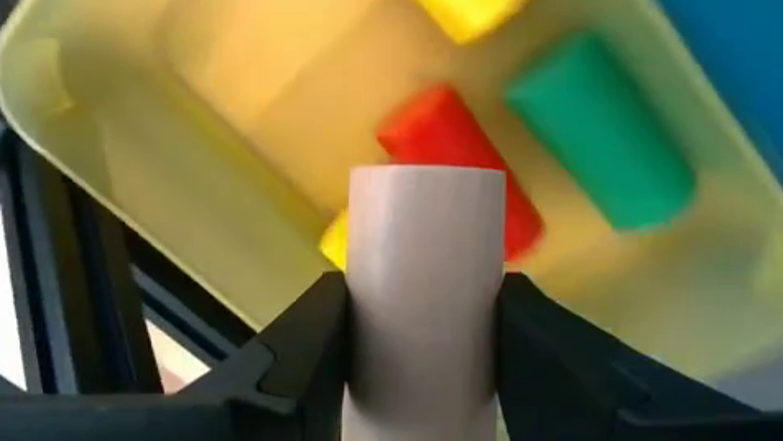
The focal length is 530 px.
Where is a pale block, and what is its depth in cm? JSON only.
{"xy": [423, 236], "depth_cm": 8.7}
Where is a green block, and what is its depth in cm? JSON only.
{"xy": [596, 129], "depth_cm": 15.5}
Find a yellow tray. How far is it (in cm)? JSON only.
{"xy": [69, 88], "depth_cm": 14.7}
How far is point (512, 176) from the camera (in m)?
0.185
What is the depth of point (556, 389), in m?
0.073
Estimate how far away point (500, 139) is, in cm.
18.8
